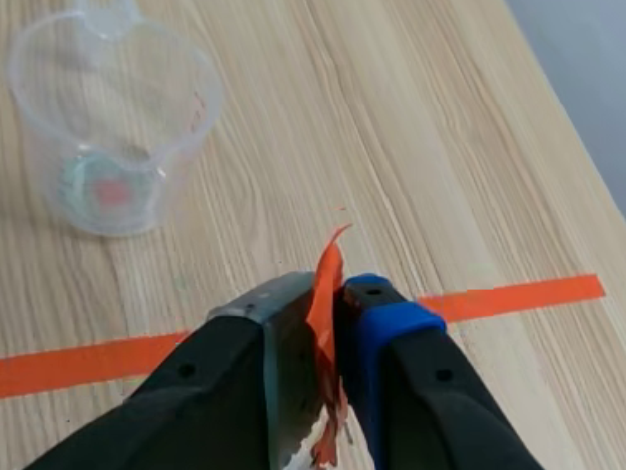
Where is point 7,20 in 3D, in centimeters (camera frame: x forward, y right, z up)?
(44.1, -18.9, 13.3)

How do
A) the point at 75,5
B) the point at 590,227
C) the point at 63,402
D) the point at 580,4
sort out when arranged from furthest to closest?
the point at 580,4, the point at 590,227, the point at 75,5, the point at 63,402

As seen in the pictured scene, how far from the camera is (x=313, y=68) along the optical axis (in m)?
0.502

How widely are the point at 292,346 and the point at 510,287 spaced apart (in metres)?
0.363

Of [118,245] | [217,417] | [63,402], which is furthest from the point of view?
[118,245]

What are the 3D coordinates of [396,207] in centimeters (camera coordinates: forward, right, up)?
(45.2, 5.9, 1.9)

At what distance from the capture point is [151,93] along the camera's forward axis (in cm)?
44.2

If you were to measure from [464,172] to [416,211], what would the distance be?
0.063 metres

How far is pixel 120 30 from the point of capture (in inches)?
13.97

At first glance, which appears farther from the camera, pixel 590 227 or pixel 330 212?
pixel 590 227

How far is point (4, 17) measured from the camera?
442 mm

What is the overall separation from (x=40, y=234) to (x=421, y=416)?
0.327m

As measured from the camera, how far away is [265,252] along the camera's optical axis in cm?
40.2

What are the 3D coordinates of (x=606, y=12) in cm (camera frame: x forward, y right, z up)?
(85.3, 39.6, 30.2)

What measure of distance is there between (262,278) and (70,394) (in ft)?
0.399

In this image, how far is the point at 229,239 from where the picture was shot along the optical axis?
40.0 cm

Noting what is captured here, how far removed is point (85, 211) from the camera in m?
0.345

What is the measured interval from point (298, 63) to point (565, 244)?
24.5 cm

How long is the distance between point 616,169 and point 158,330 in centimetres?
88.9

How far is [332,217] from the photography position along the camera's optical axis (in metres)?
0.431

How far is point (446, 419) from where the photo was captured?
7.6cm

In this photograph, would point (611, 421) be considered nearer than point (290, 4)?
Yes

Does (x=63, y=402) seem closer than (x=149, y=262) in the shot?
Yes
